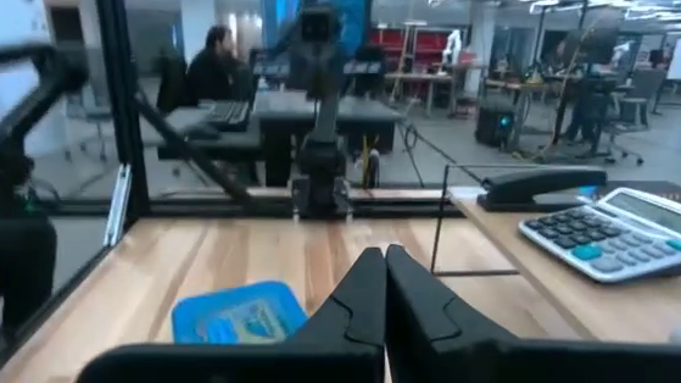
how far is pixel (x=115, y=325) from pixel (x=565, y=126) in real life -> 3.09 m.
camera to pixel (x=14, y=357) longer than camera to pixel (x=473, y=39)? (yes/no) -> No.
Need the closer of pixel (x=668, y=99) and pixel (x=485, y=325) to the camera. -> Pixel (x=485, y=325).
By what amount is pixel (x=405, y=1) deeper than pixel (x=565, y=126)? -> 0.85 m.
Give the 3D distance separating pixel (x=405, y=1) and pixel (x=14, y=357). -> 3.92 m.
